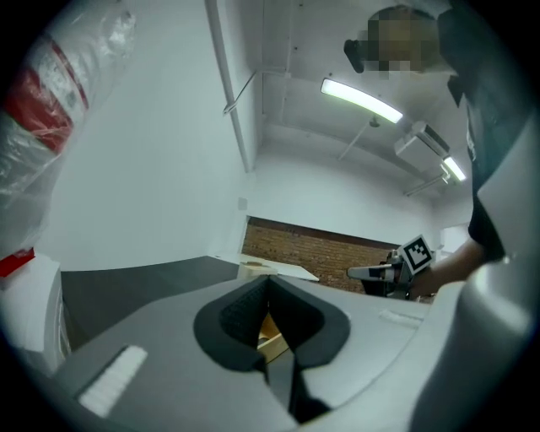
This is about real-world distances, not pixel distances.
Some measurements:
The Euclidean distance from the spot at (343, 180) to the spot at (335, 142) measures 0.78 meters.
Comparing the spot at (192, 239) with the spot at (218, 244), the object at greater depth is the spot at (218, 244).
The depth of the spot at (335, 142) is 2.10 meters.
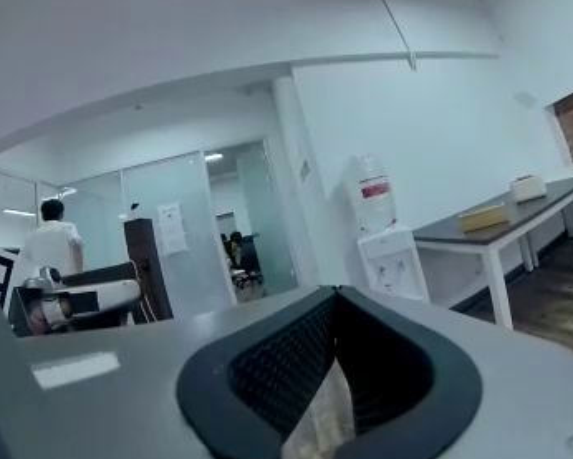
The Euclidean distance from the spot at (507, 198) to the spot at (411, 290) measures 1.07 meters.
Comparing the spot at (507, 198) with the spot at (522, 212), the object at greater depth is the spot at (507, 198).
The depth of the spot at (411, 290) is 1.24 meters.
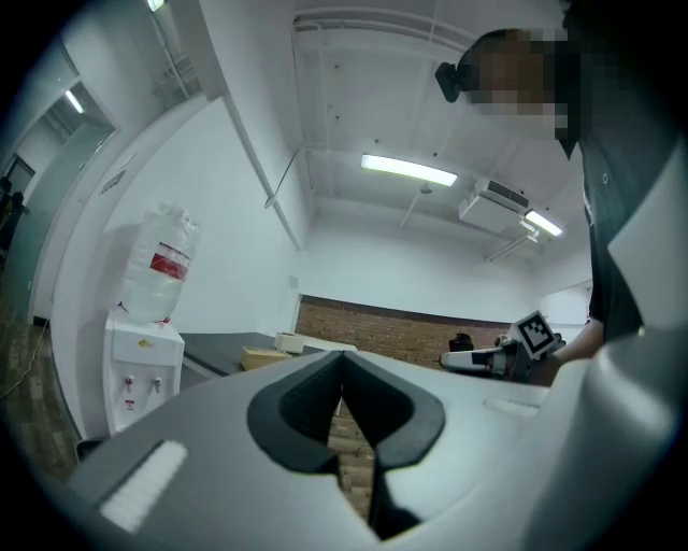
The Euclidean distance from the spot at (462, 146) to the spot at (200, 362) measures 3.28 meters.
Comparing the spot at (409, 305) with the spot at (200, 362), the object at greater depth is the spot at (409, 305).
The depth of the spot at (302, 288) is 2.70 meters.
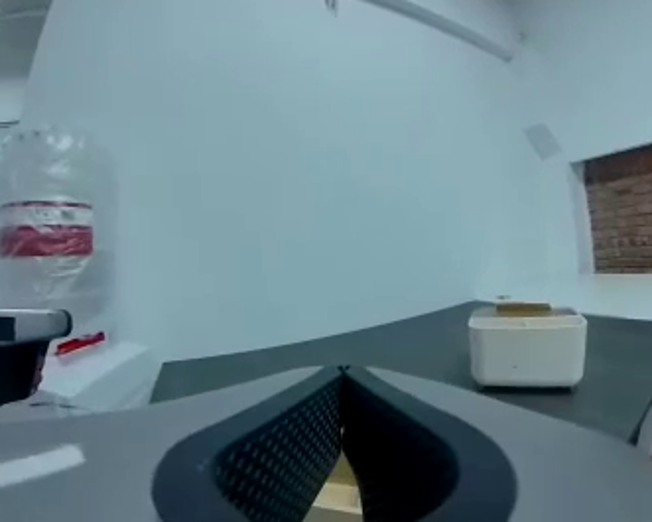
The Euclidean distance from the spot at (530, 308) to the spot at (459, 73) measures 1.27 meters.
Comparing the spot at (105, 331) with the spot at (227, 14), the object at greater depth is the spot at (227, 14).
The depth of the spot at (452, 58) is 1.20 meters.
